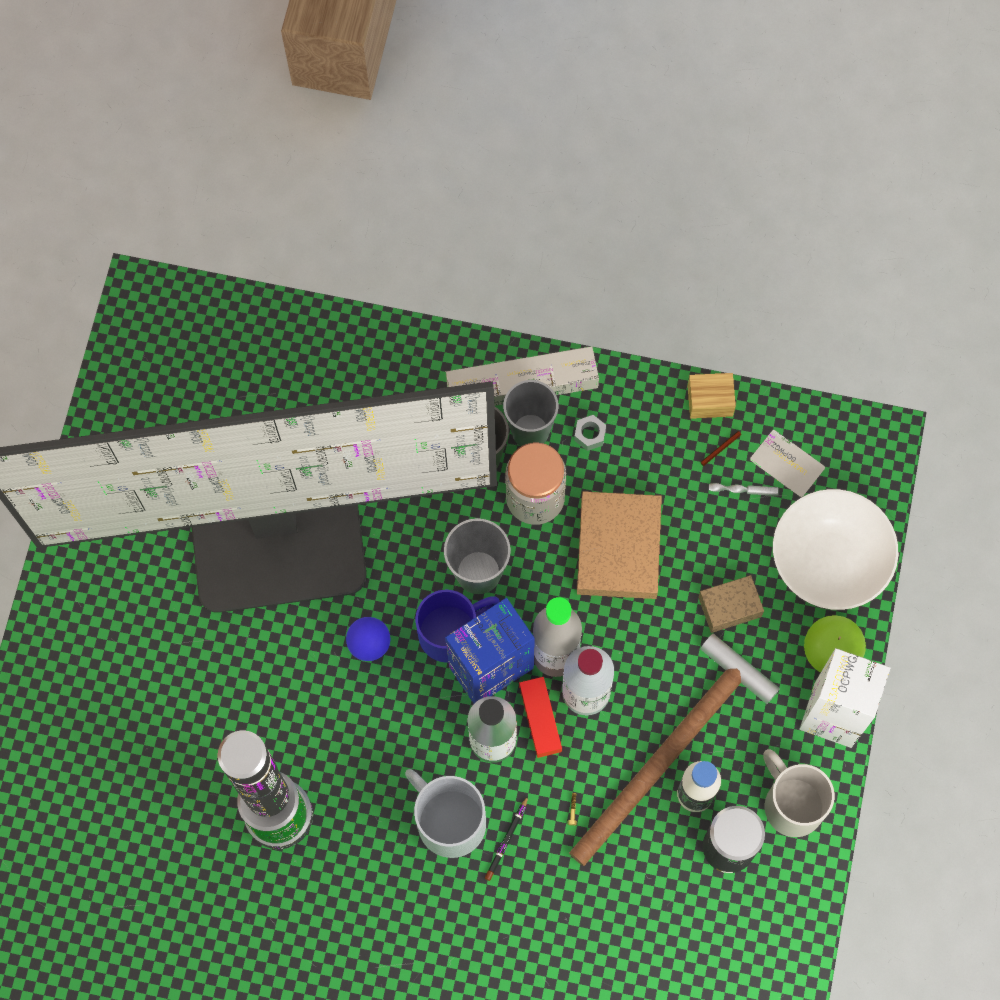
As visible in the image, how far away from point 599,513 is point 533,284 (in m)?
1.12

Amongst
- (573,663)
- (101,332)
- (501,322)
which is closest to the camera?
(573,663)

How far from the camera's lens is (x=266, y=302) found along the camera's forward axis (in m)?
2.99

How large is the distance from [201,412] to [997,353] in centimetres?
157.2

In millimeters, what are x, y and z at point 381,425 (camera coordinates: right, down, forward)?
(-135, -85, 2495)

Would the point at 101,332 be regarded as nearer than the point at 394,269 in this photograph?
Yes

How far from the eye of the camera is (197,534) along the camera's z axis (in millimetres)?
2879

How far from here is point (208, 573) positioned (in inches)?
112.72

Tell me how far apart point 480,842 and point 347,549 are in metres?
0.42

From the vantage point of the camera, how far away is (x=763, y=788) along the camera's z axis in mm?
2783

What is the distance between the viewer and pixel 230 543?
2.88 meters

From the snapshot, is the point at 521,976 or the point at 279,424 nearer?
the point at 279,424

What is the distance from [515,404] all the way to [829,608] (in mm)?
485

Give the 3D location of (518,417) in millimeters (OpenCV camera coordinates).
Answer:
(25, -110, 2922)

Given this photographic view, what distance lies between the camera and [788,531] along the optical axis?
9.378 feet

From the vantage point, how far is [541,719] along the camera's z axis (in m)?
2.79

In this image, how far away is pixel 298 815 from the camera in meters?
2.67
